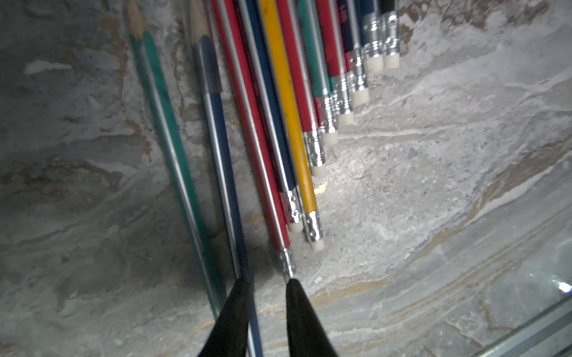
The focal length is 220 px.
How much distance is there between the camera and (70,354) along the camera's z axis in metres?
0.096

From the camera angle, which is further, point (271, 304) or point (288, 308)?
point (271, 304)

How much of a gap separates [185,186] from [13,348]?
0.334ft

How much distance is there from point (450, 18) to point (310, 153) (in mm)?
80

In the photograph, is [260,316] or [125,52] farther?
[260,316]

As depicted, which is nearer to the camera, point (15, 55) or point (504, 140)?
point (15, 55)

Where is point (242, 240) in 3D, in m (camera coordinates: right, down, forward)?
(-0.020, 0.025, 0.097)

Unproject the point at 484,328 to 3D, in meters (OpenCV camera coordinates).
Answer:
(0.124, 0.088, 0.154)

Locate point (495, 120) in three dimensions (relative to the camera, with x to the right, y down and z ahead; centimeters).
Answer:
(10.1, -2.7, 11.5)

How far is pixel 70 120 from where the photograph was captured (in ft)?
0.242

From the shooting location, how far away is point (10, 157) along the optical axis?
7.2 cm

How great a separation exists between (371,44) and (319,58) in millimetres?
21

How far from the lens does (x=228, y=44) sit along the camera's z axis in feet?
0.249

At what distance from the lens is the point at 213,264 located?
0.323 feet

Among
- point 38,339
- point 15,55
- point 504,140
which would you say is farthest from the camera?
point 504,140

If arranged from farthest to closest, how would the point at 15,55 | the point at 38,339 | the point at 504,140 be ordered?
the point at 504,140, the point at 38,339, the point at 15,55

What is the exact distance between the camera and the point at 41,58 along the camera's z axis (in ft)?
0.221

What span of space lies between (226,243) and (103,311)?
6.1 cm

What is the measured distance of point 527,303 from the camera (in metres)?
0.156

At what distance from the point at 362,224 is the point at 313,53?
0.077m

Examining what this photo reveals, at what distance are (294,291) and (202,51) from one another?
90 mm

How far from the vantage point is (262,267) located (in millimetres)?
107

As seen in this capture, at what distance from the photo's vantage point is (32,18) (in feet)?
0.210
